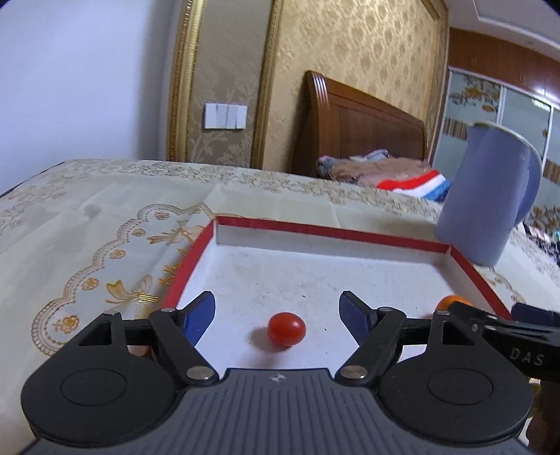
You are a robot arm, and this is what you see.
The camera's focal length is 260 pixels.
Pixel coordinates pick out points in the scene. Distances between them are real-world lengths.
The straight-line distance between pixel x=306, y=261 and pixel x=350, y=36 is 149.8 centimeters.
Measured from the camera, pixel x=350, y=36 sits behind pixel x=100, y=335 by 107.5 centimeters.
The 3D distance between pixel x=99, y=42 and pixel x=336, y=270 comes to 92.3 centimeters.
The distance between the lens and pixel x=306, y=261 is 29.0 centimeters.
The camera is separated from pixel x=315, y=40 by 102.2 centimeters.
